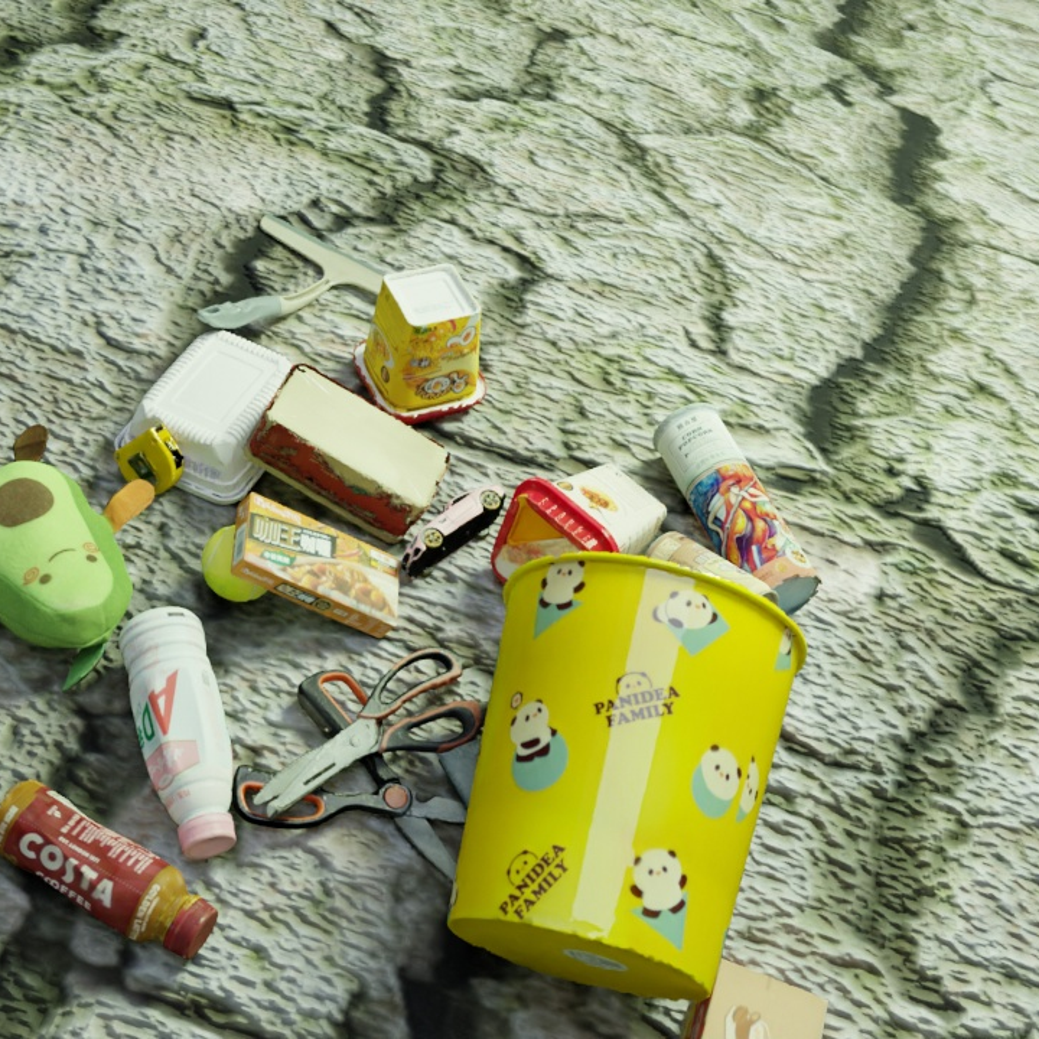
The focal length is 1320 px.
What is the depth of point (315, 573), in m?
1.105
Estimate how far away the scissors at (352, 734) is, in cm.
103.9
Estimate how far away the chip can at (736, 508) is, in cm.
123.8
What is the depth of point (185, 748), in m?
0.988
